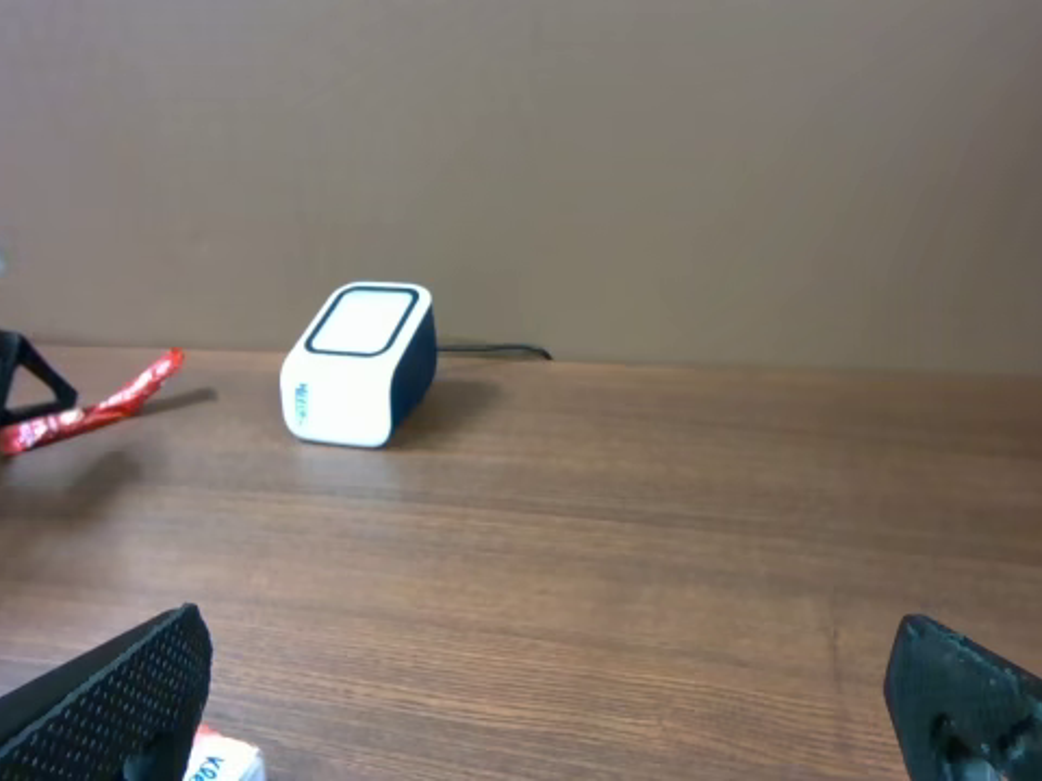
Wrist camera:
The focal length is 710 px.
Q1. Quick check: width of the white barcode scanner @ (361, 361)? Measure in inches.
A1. 4.4 in or so.

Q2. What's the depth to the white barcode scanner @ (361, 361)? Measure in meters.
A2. The camera is 0.501 m from the white barcode scanner @ (361, 361).

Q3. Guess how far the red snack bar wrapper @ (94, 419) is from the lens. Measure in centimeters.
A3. 56.3 cm from the camera.

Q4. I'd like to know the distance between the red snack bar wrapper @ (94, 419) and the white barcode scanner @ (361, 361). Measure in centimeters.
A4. About 24.6 cm.

